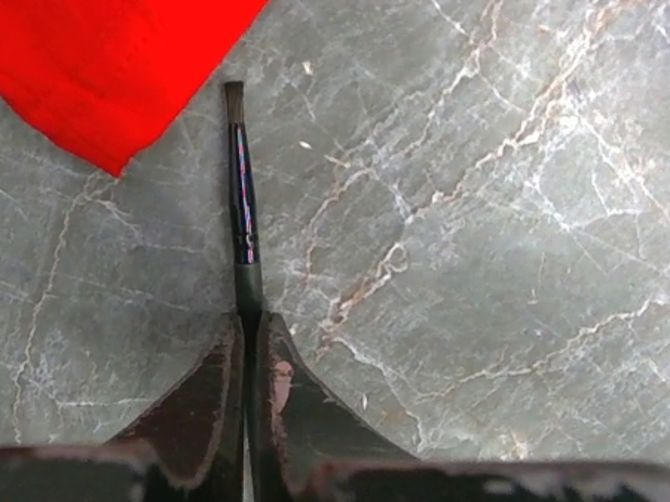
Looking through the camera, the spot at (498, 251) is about 0.148 m away.
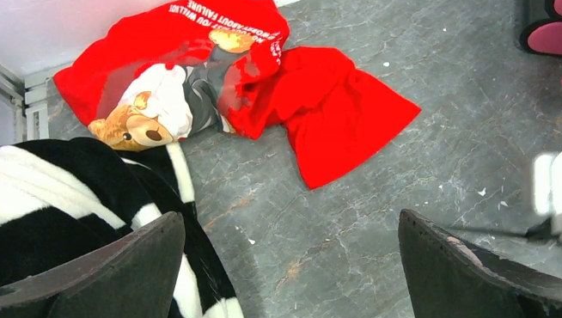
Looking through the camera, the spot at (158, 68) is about 0.432 m away.
